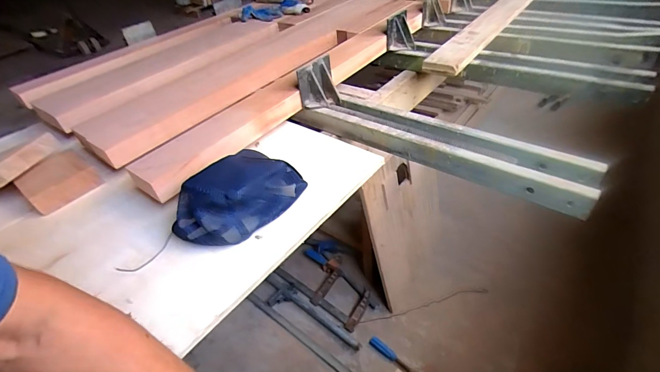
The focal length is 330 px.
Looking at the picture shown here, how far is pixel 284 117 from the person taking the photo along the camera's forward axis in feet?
2.568

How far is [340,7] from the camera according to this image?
1369 mm

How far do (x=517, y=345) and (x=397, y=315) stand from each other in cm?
39.5

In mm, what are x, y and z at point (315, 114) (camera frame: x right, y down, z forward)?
(-35, -173, 810)

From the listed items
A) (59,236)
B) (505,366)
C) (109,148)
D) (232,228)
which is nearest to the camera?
(232,228)

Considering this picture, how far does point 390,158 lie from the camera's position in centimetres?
102.6

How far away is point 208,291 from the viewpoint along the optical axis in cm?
54.1

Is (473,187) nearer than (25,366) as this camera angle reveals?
No

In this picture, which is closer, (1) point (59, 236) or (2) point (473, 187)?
(1) point (59, 236)

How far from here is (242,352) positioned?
3.942ft

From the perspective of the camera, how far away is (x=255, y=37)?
1.248m

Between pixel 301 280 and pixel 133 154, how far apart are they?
921mm

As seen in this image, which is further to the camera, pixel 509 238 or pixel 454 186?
pixel 454 186

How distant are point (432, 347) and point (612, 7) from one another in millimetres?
1273

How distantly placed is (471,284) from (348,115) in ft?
2.996

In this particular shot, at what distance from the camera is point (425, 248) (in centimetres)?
135.2

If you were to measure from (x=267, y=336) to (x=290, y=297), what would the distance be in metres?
0.166

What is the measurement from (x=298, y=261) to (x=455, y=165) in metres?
0.987

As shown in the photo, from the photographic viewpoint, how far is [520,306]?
4.016 ft

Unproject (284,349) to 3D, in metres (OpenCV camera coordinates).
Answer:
(-0.161, 0.576, 1.181)

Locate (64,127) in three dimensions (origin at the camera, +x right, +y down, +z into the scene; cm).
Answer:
(-66.2, -14.6, 83.6)

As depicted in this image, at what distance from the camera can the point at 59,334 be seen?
0.278m

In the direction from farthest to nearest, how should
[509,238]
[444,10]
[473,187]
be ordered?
[473,187] → [509,238] → [444,10]
